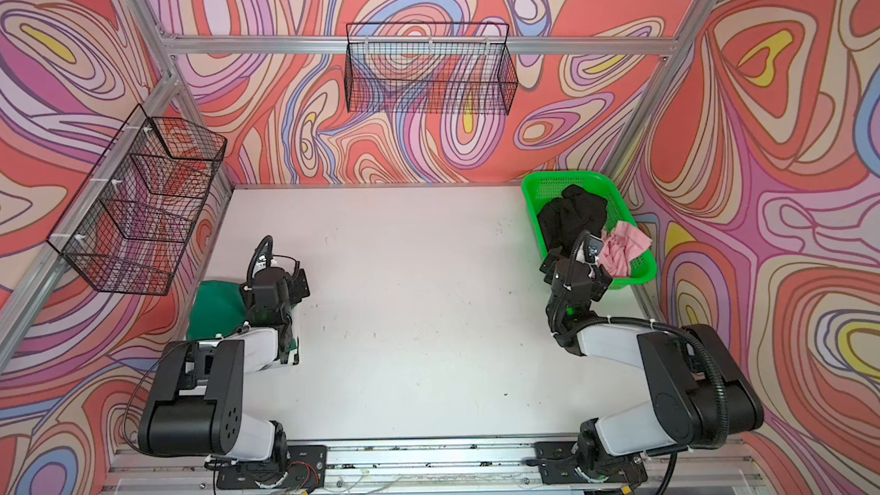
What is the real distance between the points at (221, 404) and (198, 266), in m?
0.762
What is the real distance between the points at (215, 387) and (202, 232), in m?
0.772
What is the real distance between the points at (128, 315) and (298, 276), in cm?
35.3
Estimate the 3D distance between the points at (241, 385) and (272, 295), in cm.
24.2
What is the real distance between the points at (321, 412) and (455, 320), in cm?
46.8
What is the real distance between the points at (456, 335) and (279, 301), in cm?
42.4
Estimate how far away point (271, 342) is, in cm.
65.1
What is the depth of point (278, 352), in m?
0.672
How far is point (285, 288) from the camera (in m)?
0.764
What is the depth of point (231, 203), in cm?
120.8
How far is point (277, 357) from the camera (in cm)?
66.8
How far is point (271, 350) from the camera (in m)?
0.658
